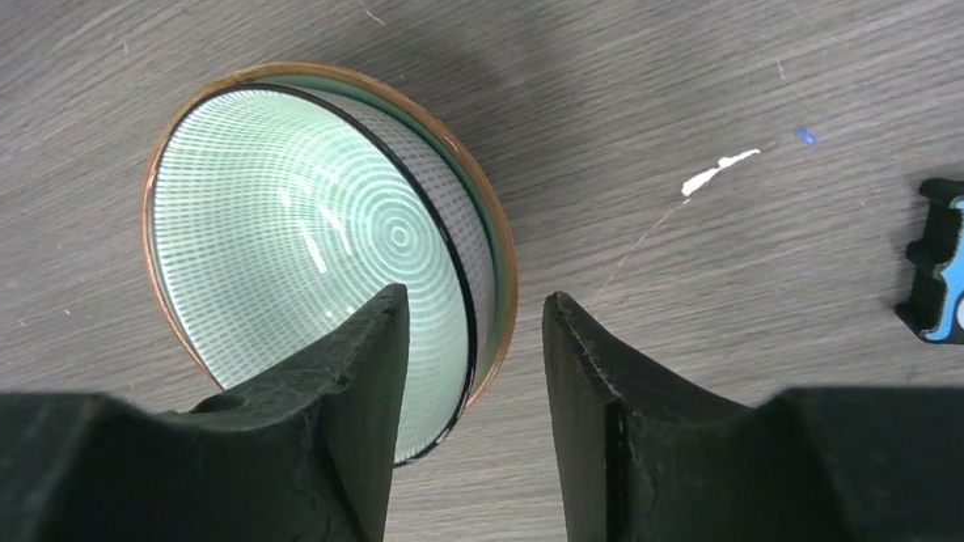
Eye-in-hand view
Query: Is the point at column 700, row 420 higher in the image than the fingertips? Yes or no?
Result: No
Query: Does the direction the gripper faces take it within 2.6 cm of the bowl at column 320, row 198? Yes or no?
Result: No
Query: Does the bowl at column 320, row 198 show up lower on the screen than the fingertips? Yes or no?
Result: No
